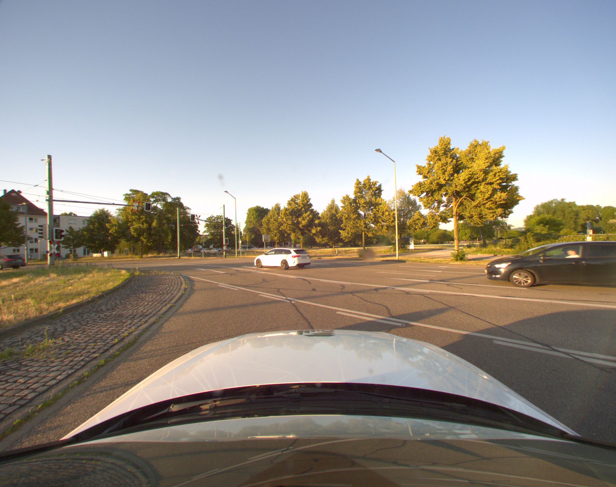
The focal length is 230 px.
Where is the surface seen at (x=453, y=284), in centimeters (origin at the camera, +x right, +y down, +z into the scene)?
(545, 159, 890)

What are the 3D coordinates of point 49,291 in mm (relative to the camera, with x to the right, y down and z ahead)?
(-8521, 1589, 7477)

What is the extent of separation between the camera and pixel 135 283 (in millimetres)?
9559

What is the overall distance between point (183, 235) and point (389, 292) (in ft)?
194

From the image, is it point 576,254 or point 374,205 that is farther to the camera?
point 374,205

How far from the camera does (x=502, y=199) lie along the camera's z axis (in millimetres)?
15993

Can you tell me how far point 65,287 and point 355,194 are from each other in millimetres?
23229

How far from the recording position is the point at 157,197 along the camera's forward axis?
46.4 meters

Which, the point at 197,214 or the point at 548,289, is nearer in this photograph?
the point at 548,289

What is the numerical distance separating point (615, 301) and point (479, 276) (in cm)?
502

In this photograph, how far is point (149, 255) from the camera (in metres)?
47.4

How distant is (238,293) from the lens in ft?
24.3

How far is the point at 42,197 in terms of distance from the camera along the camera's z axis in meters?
21.1

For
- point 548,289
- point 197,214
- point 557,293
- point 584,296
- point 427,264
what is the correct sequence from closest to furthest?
point 584,296
point 557,293
point 548,289
point 427,264
point 197,214

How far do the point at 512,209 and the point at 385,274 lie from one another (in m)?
14.9

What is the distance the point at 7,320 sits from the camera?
14.4ft

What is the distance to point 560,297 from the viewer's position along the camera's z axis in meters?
6.51

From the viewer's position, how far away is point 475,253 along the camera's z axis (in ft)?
80.2

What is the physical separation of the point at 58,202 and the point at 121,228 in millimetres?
24660

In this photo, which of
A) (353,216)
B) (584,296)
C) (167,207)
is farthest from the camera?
(167,207)

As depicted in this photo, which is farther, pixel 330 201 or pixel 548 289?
pixel 330 201

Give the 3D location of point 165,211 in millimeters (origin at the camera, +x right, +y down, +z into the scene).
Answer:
(-29119, -5917, 45591)

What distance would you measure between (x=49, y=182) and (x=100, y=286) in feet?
54.5
